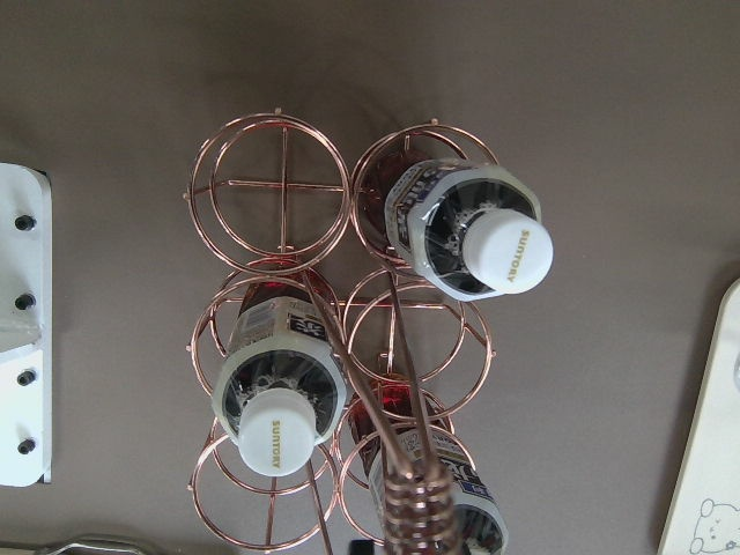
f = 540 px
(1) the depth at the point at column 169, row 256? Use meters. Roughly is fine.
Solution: The camera is 0.41 m from the point at column 169, row 256.
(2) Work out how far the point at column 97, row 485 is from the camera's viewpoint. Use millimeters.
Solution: About 454 mm from the camera.
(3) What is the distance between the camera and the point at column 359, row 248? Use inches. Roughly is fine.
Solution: 16 in, roughly.
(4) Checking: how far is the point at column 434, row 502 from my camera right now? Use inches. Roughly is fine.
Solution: It's roughly 7 in from the lens.
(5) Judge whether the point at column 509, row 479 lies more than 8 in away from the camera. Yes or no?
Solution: Yes.
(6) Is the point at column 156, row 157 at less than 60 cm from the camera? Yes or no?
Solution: Yes.
